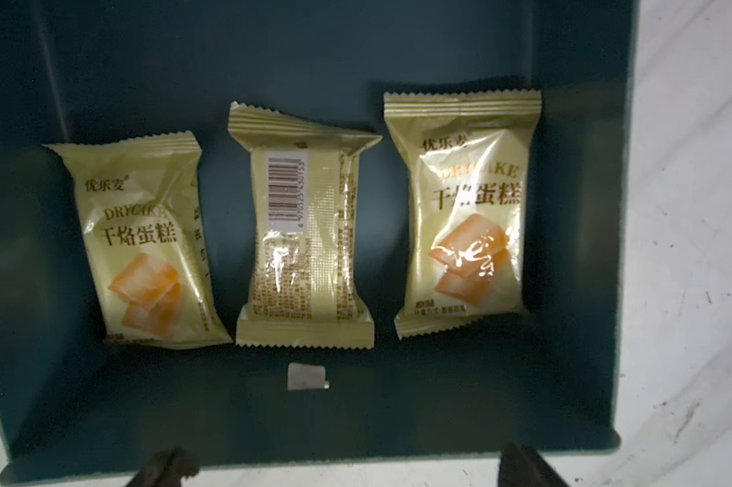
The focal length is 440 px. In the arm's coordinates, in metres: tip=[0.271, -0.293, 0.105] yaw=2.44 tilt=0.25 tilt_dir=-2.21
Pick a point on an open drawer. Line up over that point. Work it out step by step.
Open drawer: at (573, 93)
Going straight down, the gripper lands at: (328, 308)
Error right in the picture ≈ 0.074 m
Error up in the picture ≈ 0.073 m
Picture right, in the arm's axes = (cos(yaw), sin(yaw)) = (cos(2.44), sin(2.44)) = (-0.764, 0.645)
Picture up, in the arm's axes = (-sin(yaw), cos(yaw)) = (-0.645, -0.764)
Move = error right × picture right + error up × picture up = 0.074 × (-0.764, 0.645) + 0.073 × (-0.645, -0.764) = (-0.104, -0.008) m
Target = tip + move = (0.271, -0.293) + (-0.104, -0.008) = (0.167, -0.301) m
Length of the move = √((-0.104)² + (-0.008)²) = 0.104 m
Lined up before the move (within 0.02 m)? 0.104 ≥ 0.02, so no
